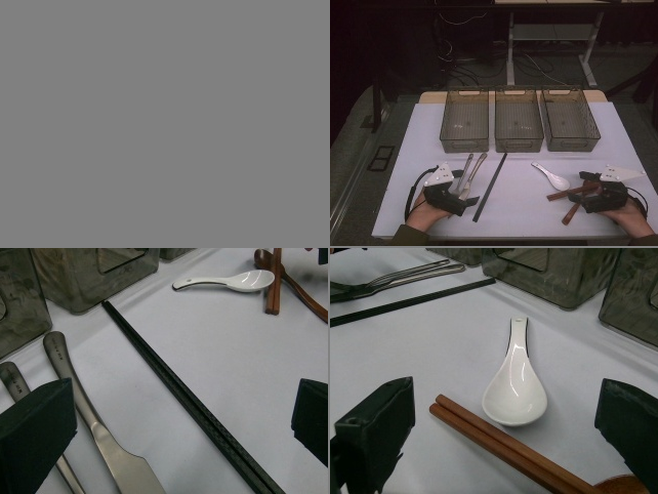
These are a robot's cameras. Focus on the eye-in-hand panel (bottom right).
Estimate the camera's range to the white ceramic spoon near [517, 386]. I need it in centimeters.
16.8 centimeters
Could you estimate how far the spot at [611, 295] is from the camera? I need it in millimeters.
190 millimeters
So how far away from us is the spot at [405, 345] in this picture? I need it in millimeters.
222 millimeters
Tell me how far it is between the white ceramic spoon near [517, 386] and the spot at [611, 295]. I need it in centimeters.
11.2 centimeters
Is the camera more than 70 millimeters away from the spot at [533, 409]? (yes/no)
yes
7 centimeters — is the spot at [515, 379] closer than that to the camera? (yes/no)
no
